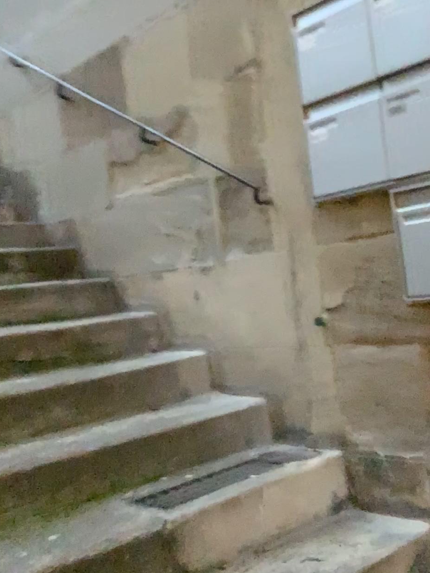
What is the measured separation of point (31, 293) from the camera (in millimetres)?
3046

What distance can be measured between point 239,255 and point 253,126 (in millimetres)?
467

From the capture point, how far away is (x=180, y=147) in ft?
9.66

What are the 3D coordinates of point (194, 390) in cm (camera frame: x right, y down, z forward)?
(-8, 38, 274)

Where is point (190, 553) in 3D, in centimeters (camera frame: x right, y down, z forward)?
(-6, 67, 192)

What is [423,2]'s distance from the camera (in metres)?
2.00

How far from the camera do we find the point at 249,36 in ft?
8.64

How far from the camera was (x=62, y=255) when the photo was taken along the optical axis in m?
3.46

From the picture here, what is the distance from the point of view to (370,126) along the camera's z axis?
7.15 ft

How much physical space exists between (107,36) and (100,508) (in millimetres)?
2250

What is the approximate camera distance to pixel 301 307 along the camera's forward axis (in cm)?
248

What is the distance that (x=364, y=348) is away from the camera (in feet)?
7.60

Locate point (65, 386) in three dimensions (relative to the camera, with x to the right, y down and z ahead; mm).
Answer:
(-488, 328, 2445)

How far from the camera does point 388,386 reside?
7.40 ft

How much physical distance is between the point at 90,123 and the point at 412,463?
2.16 metres

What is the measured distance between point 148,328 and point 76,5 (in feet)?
5.64

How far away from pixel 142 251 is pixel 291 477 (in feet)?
4.43

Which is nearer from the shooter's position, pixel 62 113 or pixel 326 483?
pixel 326 483

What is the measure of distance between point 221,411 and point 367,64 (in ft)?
3.88
